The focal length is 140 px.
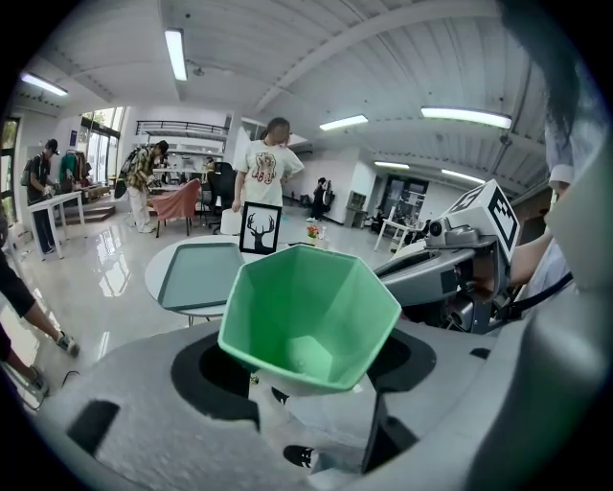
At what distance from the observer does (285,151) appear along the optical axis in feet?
3.521

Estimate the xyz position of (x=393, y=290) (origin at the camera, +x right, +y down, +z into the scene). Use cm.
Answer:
(7.3, 3.8, 10.8)

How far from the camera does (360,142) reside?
3.737m

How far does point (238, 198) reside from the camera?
3.746ft

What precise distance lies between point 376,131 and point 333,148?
1.978 metres

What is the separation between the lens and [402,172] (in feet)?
15.552

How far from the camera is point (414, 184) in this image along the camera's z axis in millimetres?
4632

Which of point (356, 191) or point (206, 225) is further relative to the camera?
point (356, 191)

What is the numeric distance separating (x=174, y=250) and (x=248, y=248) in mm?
287

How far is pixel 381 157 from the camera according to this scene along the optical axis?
4.287 metres

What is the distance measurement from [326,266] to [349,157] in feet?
17.322

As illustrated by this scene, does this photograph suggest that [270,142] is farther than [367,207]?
No

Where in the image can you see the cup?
(311, 312)

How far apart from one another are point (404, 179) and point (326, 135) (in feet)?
11.616

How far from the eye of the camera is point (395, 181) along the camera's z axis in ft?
16.698

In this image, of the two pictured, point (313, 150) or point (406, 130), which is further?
point (313, 150)

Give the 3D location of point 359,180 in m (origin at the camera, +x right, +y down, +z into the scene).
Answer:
(1.819, -2.201, 4.576)

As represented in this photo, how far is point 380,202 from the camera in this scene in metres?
5.583
